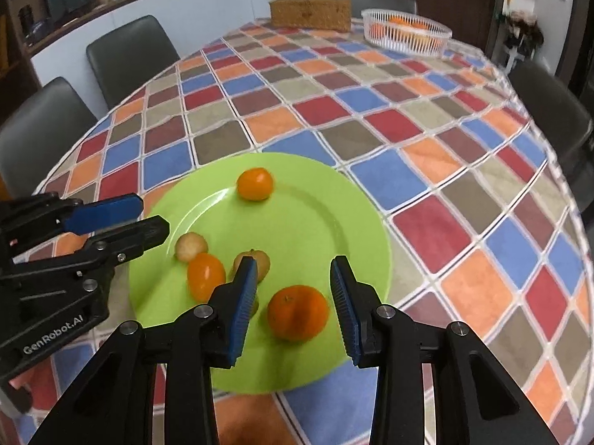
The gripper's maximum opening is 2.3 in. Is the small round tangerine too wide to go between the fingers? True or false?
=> False
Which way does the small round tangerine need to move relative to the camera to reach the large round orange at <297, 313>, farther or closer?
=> Closer
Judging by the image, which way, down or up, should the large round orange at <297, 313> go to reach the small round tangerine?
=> Up
